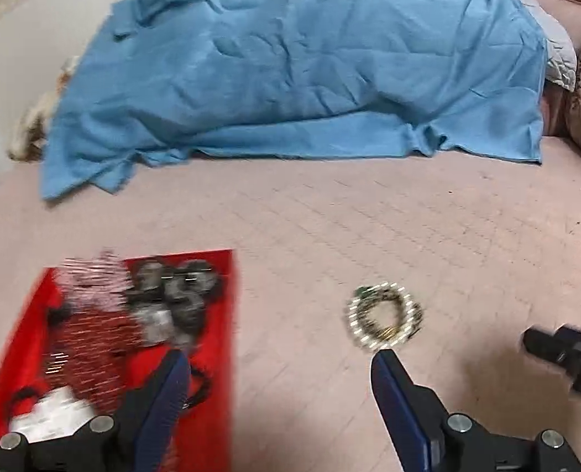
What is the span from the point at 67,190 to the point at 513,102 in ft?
2.740

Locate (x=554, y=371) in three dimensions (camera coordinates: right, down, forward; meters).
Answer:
(0.243, 0.115, 0.222)

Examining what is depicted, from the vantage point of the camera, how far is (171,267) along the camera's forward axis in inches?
11.31

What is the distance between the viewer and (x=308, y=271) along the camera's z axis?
0.344m

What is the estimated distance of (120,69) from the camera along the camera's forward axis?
578mm

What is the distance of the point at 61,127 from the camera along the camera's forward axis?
54.5cm

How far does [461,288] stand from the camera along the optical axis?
1.016ft

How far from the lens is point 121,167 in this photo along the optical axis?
51.7 centimetres

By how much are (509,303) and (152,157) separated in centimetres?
58.3

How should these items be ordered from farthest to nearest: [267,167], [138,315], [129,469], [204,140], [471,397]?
[204,140]
[267,167]
[138,315]
[471,397]
[129,469]

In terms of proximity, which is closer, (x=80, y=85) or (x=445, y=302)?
(x=445, y=302)

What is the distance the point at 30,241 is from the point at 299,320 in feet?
1.481

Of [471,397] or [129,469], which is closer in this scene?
[129,469]

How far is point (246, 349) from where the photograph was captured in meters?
0.279

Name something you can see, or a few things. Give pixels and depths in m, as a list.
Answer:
- tray [208, 428]: 0.219 m

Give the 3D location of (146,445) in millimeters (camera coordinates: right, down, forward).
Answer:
(-36, 51, 67)

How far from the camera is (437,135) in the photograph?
521mm

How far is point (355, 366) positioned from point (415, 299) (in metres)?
0.094
